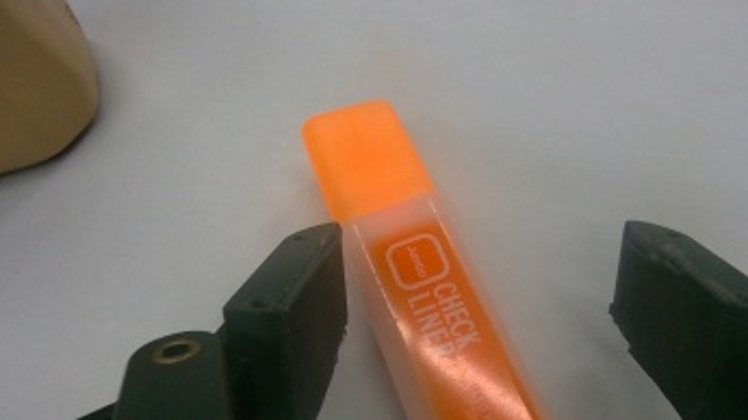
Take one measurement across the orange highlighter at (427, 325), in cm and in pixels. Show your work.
Real span ≈ 2.3 cm
Edge pixels: (382, 347), (480, 301)
Span in the image = √((480 - 382)² + (347 - 301)²) = 108 px
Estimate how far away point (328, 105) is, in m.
0.155
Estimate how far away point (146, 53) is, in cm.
17.0
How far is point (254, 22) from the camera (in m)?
0.179
